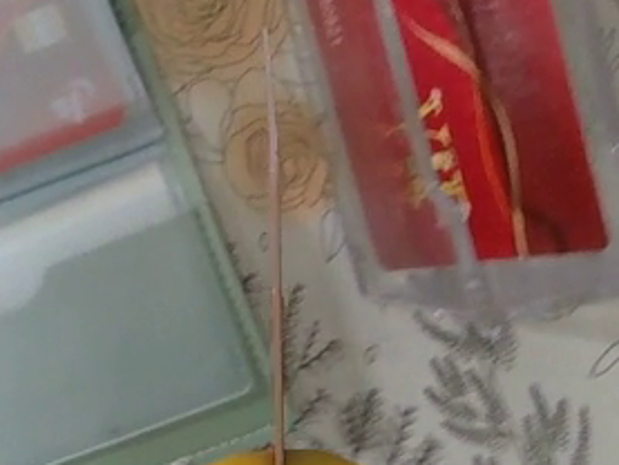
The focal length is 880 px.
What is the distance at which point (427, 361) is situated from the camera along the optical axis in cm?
21.7

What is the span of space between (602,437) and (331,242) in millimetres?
83

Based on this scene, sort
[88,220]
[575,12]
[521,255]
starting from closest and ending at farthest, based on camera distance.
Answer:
[575,12] → [521,255] → [88,220]

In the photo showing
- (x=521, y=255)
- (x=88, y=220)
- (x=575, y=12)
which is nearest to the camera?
(x=575, y=12)

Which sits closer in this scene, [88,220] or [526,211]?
[526,211]

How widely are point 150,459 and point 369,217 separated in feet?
0.253

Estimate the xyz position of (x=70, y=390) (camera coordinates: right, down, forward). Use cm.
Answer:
(-5.6, 3.7, 20.6)

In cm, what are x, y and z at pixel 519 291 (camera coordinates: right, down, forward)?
(4.3, 1.2, 18.3)

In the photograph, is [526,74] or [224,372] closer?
[526,74]

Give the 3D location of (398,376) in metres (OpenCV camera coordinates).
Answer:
(0.022, 0.035, 0.218)

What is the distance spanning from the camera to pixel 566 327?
21.8cm

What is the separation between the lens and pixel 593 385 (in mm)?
221

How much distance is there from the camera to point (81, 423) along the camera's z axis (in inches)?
8.15

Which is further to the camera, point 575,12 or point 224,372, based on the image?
point 224,372

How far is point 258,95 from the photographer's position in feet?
0.675

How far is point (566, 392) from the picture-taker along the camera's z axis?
8.68 inches

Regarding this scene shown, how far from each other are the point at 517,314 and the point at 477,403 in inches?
0.95

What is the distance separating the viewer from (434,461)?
221 millimetres

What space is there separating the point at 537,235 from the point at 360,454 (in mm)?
77

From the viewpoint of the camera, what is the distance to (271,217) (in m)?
0.208

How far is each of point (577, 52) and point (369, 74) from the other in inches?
1.84

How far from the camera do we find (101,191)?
199 mm

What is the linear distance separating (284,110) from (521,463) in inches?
4.12
